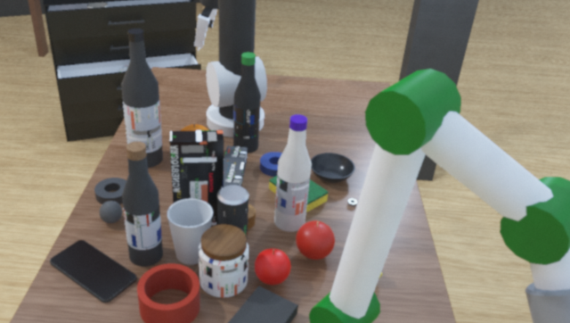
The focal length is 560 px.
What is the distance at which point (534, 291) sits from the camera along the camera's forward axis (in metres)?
0.61

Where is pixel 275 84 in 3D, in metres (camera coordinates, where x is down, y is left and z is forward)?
(-0.221, 0.027, 1.595)

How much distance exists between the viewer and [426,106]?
54.4 centimetres

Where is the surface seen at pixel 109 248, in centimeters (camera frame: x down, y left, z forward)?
(15.8, 31.9, 100.0)

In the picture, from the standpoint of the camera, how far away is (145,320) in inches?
34.04

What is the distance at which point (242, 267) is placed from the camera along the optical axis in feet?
2.96

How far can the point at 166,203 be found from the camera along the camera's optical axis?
1116 millimetres

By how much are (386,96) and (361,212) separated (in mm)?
163

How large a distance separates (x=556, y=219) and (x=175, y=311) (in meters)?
0.54

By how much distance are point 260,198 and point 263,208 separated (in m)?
0.03

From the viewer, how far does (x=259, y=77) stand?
129.7 centimetres

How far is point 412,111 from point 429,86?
0.04 meters

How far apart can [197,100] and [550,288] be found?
1.06 metres

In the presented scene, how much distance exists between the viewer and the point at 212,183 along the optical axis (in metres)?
1.02

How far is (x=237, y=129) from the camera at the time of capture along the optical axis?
126.1cm

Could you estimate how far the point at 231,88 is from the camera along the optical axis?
4.186 ft

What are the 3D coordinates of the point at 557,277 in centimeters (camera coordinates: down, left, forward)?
(11.9, -28.2, 59.7)
